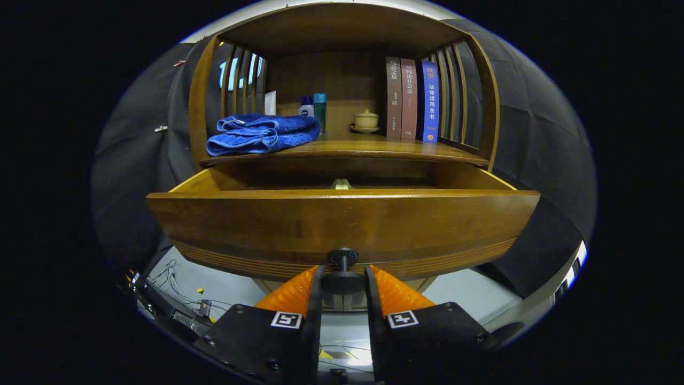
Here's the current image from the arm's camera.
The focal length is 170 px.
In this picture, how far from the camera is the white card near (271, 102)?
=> 40.5 centimeters
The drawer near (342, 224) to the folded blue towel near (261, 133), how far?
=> 21.0 centimeters
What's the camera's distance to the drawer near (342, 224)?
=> 13.3 centimeters
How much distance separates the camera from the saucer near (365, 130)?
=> 44.2 centimeters
